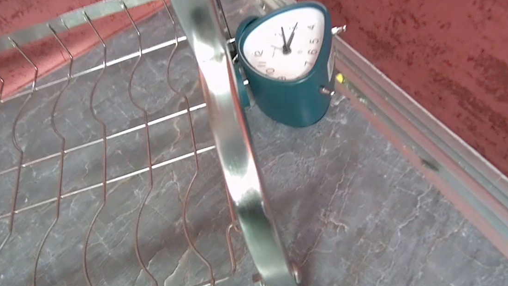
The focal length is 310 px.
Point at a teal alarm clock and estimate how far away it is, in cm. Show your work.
Location: (283, 41)
Edges: (280, 8), (294, 126)
Size in the image = sqrt((294 - 280)^2 + (126 - 8)^2) = 119 px
Physical size ≈ 9.4 cm
Distance from the camera = focal length * physical size / size in the image = 310 * 9.4 / 119 = 24.5 cm
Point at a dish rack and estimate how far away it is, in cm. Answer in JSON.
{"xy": [25, 232], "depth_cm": 27.0}
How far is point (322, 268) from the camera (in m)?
0.219
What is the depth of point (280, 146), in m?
0.268
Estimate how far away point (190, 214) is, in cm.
25.3
